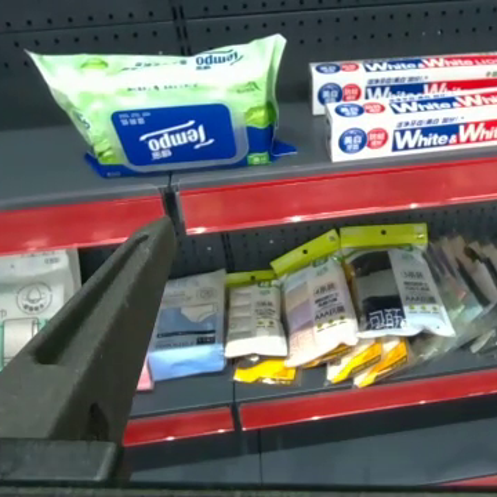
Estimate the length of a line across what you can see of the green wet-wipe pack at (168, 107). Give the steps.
Real size ≈ 16.5 cm
Opposite edges: (68, 115), (275, 99)
Apparent size = √((275 - 68)² + (115 - 99)²) = 208 px
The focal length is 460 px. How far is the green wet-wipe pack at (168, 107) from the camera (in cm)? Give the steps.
Distance = focal length · real size / apparent size = 460 · 16.5 / 208 = 36.5 cm
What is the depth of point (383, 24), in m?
0.604
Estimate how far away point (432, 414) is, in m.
1.026
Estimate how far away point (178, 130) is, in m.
0.379
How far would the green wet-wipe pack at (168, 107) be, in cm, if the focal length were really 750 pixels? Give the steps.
Distance = focal length · real size / apparent size = 750 · 16.5 / 208 = 59.5 cm
